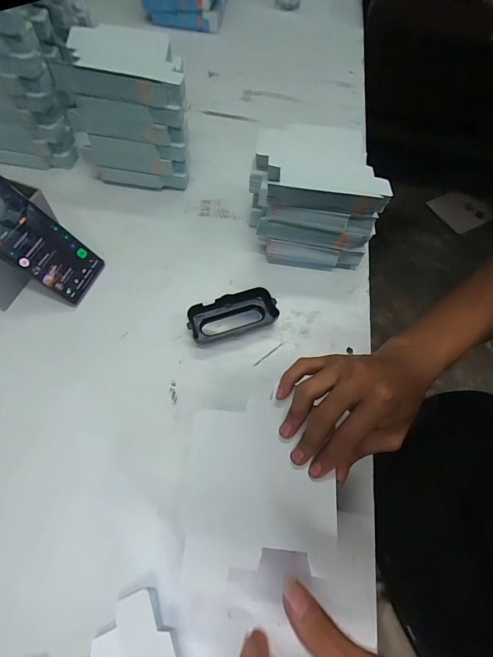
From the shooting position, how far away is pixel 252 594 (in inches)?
12.28

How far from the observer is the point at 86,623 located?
29.0 cm

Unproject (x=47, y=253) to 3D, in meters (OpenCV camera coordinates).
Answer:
(-0.243, -0.092, 0.410)

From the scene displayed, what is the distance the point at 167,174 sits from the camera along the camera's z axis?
512mm

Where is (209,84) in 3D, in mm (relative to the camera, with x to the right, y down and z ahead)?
(-79, -525, 722)

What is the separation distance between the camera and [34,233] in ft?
1.314

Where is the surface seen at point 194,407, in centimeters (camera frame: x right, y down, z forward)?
(-6.0, 9.0, 38.6)

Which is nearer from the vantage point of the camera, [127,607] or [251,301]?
[127,607]

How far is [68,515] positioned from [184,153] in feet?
1.566

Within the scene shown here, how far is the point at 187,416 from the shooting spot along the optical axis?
15.00 inches

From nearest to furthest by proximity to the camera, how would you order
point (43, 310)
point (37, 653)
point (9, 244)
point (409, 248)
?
point (37, 653) < point (9, 244) < point (43, 310) < point (409, 248)

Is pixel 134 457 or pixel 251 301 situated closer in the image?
pixel 134 457

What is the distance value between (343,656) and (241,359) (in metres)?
0.277

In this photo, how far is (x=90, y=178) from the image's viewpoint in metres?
0.534

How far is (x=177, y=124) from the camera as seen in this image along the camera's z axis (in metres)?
0.456

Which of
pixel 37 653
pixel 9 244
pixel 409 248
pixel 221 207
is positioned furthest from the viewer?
pixel 409 248

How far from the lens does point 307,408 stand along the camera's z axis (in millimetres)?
283

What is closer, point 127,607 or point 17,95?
point 127,607

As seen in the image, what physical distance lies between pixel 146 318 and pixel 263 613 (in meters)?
0.336

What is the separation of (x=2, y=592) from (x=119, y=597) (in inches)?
4.10

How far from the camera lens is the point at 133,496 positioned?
0.342m

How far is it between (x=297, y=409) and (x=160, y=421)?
17.0 cm

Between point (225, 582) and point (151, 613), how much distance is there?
68 millimetres
